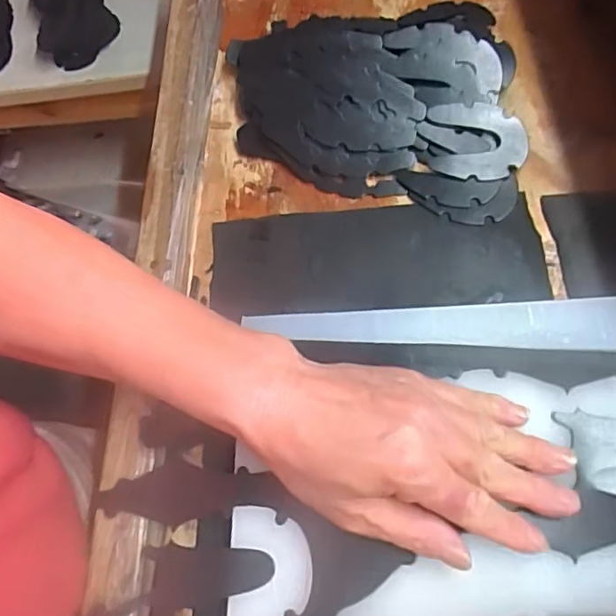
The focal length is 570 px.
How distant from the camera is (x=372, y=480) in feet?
0.935

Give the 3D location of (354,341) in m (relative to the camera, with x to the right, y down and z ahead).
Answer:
(0.030, 0.020, 0.367)

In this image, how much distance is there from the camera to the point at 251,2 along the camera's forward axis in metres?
0.536

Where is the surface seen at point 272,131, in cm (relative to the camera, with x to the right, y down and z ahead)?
(-2.8, -14.3, 44.8)

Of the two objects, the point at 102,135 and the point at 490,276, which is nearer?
the point at 490,276

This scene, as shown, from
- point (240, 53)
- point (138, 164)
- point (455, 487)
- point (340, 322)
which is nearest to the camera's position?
point (455, 487)

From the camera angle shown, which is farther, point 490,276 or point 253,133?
point 253,133

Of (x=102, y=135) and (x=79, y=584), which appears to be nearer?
(x=79, y=584)

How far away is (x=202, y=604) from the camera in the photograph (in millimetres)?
322

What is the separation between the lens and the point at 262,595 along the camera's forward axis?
320 millimetres

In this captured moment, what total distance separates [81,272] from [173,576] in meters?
0.171

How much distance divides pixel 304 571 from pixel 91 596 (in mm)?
120

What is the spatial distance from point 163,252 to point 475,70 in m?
0.278

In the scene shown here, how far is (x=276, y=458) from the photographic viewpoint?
0.303 m

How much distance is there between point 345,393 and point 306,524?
8.0 centimetres

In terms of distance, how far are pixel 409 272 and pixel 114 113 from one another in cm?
66.9

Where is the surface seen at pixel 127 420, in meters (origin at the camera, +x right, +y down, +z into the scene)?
(-0.111, 0.068, 0.372)

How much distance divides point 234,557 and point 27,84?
28.95 inches

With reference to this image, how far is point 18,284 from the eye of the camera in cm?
31.5

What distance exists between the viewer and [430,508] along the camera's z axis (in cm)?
29.4

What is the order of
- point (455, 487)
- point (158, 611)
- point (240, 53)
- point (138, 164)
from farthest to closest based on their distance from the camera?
point (138, 164) → point (240, 53) → point (158, 611) → point (455, 487)

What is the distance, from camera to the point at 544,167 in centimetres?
42.9

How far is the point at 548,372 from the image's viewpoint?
337mm
